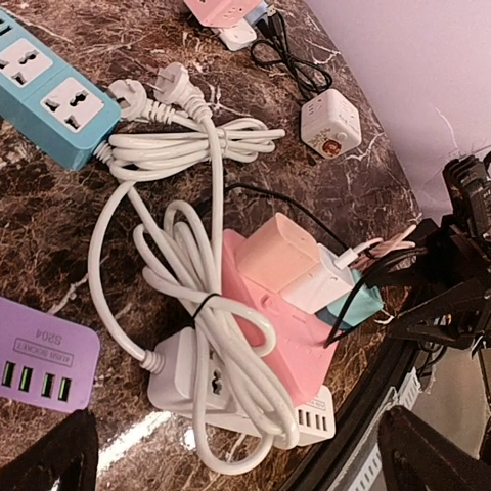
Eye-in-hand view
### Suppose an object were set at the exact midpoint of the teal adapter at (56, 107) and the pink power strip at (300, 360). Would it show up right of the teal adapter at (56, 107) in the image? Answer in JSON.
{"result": "yes"}

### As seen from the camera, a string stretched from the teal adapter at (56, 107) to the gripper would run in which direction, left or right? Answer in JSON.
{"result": "right"}

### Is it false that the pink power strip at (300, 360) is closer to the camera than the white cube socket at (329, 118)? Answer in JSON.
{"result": "no"}

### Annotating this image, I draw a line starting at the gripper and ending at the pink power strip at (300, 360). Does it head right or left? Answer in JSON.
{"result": "right"}

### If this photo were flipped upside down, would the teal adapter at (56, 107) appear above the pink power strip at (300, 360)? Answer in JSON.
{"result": "no"}

